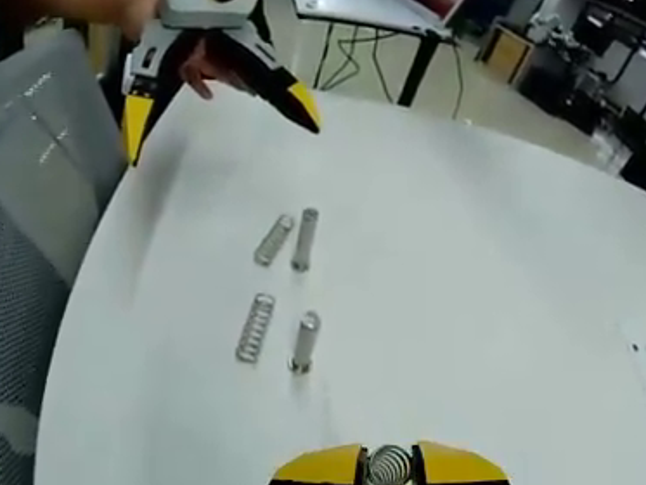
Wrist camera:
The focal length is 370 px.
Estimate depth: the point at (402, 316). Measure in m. 0.289
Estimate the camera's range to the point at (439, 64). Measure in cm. 361.7
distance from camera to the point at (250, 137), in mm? 445
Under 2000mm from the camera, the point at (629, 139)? nope
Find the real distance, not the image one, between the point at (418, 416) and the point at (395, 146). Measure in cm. 38.1
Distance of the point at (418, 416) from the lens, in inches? 8.9
